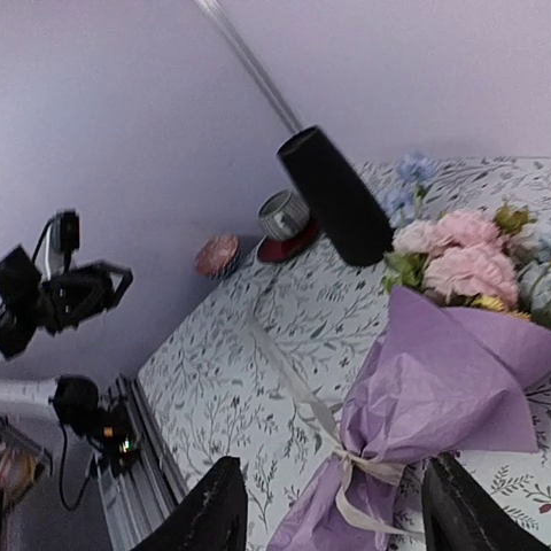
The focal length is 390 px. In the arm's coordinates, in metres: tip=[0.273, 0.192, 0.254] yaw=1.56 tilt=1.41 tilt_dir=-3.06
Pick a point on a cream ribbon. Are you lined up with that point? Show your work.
Cream ribbon: pixel (323, 424)
Spot straight below the gripper: below the image
Offset right in the image ≈ -0.153 m
Offset up in the image ≈ 0.198 m
Image right, in the arm's axes = (cos(yaw), sin(yaw)) = (cos(1.56), sin(1.56)) = (0.011, 1.000)
Image up, in the arm's axes = (-sin(yaw), cos(yaw)) = (-1.000, 0.011)
Move = offset right × image right + offset up × image up = -0.153 × (0.011, 1.000) + 0.198 × (-1.000, 0.011) = (-0.200, -0.151) m
Goal = tip + move = (0.273, 0.192) + (-0.200, -0.151) = (0.073, 0.041) m
Distance to move = √((-0.200)² + (-0.151)²) = 0.251 m
Lined up (within 0.02 m)? 0.251 ≥ 0.02, so no
